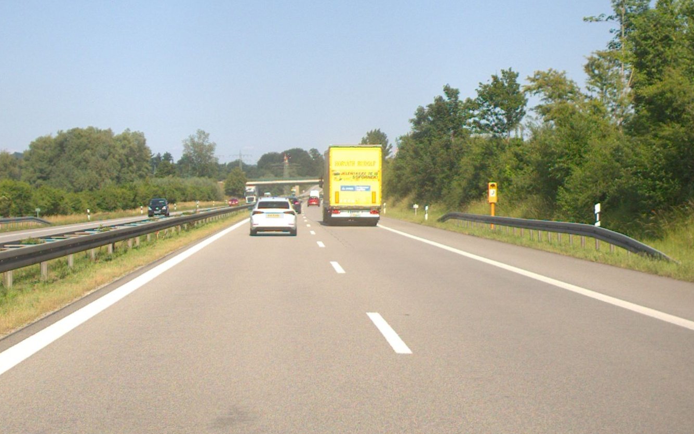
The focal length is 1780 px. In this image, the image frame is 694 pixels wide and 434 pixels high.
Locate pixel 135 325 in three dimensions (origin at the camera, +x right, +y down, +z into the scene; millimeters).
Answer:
(-2352, 1199, 19728)

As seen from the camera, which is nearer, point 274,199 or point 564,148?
point 274,199

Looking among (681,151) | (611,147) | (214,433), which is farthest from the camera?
(611,147)

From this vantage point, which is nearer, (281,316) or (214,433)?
(214,433)

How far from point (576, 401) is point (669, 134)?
44683 millimetres

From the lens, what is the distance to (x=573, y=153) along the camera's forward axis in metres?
73.4

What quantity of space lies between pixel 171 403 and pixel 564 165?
6682 centimetres

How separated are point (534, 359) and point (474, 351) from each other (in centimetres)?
93

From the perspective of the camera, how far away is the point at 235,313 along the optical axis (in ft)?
72.1

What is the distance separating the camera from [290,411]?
12231 millimetres

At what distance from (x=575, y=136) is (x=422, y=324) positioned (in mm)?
60734

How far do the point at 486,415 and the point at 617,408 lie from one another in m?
1.11

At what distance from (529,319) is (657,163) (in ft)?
118

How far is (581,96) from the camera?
74.2m

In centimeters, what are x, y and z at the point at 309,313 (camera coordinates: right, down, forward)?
(-46, 119, 2215)

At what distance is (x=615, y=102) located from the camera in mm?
73980

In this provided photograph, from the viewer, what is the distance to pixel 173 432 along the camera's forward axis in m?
11.2

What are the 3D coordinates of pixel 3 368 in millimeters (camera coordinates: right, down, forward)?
(-2901, 1270, 14963)

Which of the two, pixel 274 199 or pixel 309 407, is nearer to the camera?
pixel 309 407

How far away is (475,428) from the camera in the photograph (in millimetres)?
11534

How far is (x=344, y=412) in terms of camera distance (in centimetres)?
1229

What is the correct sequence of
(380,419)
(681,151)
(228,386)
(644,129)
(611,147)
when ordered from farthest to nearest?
(611,147) > (644,129) > (681,151) > (228,386) > (380,419)

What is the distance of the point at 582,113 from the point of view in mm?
74128
